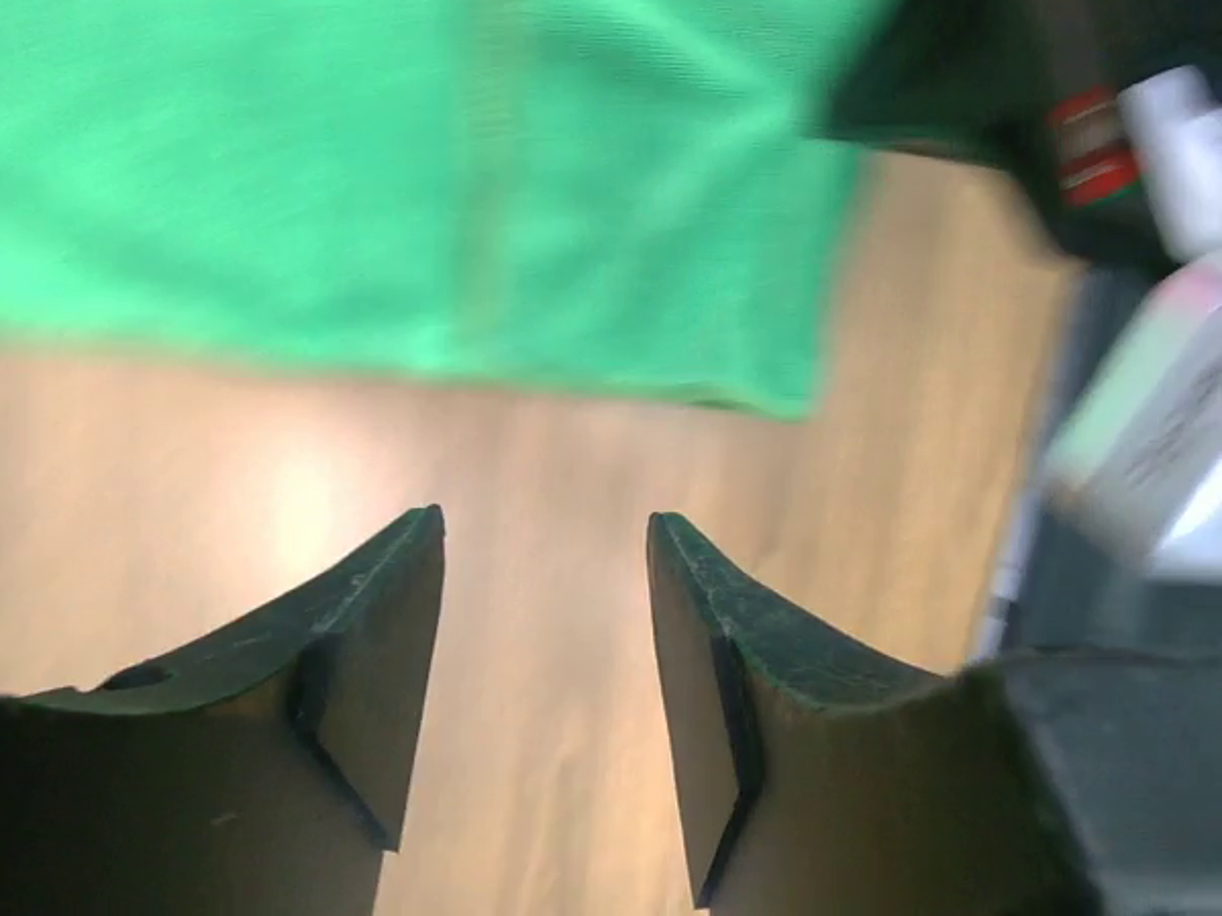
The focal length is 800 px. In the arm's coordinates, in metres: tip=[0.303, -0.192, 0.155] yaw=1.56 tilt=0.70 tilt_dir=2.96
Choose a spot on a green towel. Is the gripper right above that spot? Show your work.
Green towel: pixel (513, 160)
Where the gripper would land: (502, 405)
Gap right in the picture ≈ 0.006 m
Gap up in the picture ≈ 0.084 m
Picture right, in the arm's axes = (cos(yaw), sin(yaw)) = (cos(1.56), sin(1.56)) = (0.011, 1.000)
Picture up, in the arm's axes = (-sin(yaw), cos(yaw)) = (-1.000, 0.011)
Move = gap right × picture right + gap up × picture up = 0.006 × (0.011, 1.000) + 0.084 × (-1.000, 0.011) = (-0.084, 0.007) m
Target = tip + move = (0.303, -0.192) + (-0.084, 0.007) = (0.219, -0.185) m
Distance to move = √((-0.084)² + 0.007²) = 0.084 m
Lined up (within 0.02 m)? 0.084 ≥ 0.02, so no
